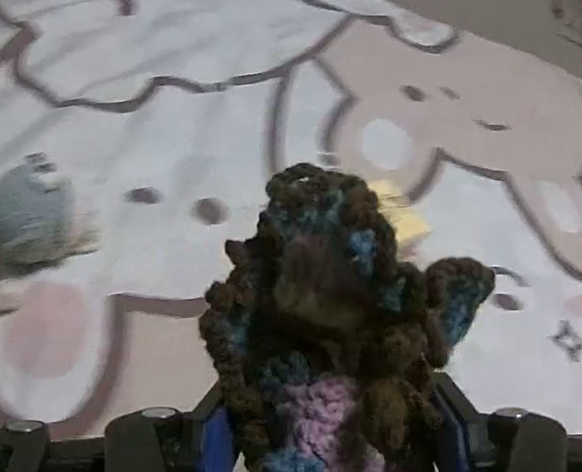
the point at <345, 80> further than 100 cm from cam Answer: No
What distance separates the point at <509, 337> from the camera? Reply in plain English. Answer: The point at <509, 337> has a depth from the camera of 39.5 cm.
Distance of the point at <508, 28> from the lens? Reply in plain English. Answer: The point at <508, 28> has a depth from the camera of 80.4 cm.
